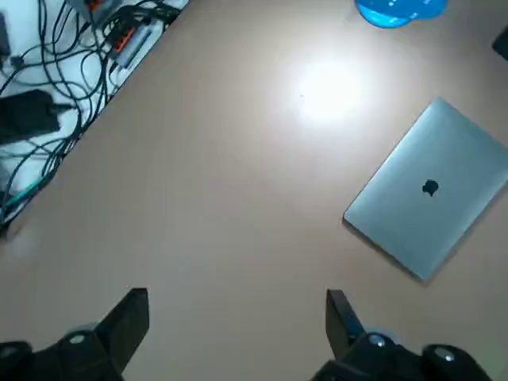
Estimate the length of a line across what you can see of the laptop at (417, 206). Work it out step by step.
True size ≈ 30.6 cm
Edge pixels: (383, 250), (480, 127)
Apparent size = √((480 - 383)² + (250 - 127)²) = 157 px
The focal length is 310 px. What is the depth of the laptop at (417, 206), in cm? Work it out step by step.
Distance from the camera = focal length · true size / apparent size = 310 · 30.6 / 157 = 60.4 cm
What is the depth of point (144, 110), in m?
0.623
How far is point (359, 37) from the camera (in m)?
0.610
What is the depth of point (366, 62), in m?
0.610
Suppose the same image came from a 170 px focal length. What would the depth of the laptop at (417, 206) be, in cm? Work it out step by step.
Distance from the camera = focal length · true size / apparent size = 170 · 30.6 / 157 = 33.1 cm
